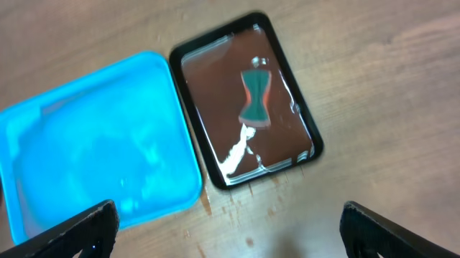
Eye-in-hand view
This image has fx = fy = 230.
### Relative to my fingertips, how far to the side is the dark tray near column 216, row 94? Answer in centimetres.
Should be 2.3 centimetres left.

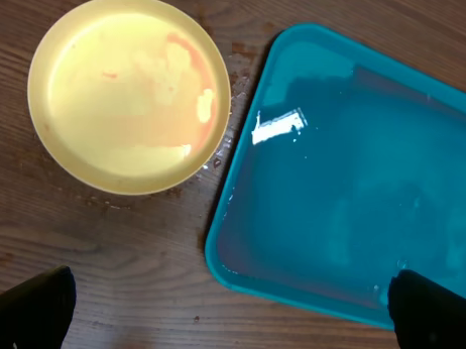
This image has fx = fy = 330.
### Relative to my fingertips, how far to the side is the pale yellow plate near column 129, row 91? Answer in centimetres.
Should be 10.2 centimetres left.

